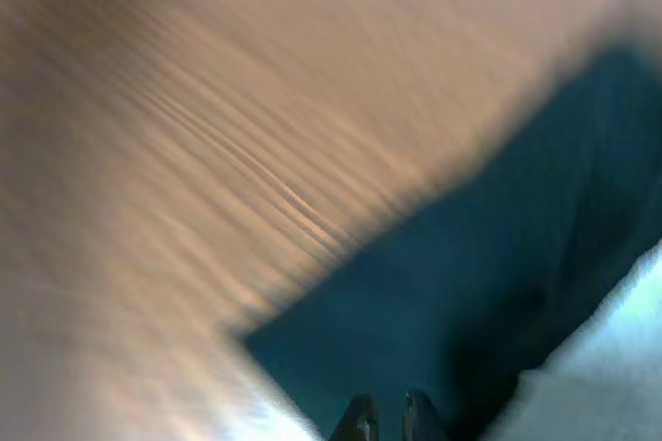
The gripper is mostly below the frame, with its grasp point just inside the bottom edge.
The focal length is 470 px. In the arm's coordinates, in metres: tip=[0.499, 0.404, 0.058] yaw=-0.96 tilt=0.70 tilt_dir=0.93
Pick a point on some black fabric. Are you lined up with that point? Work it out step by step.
Black fabric: pixel (450, 308)
Going straight down, the gripper lands at: (433, 407)
Offset right in the image ≈ 0.007 m
Offset up in the image ≈ 0.032 m
Image right, in the arm's axes = (cos(yaw), sin(yaw)) = (cos(-0.96), sin(-0.96)) = (0.574, -0.819)
Image up, in the arm's axes = (-sin(yaw), cos(yaw)) = (0.819, 0.574)
Move = offset right × image right + offset up × image up = 0.007 × (0.574, -0.819) + 0.032 × (0.819, 0.574) = (0.030, 0.013) m
New position = tip + move = (0.499, 0.404) + (0.030, 0.013) = (0.529, 0.417) m
Length of the move = √(0.030² + 0.013²) = 0.033 m
Lined up (within 0.02 m)? 0.033 ≥ 0.02, so no
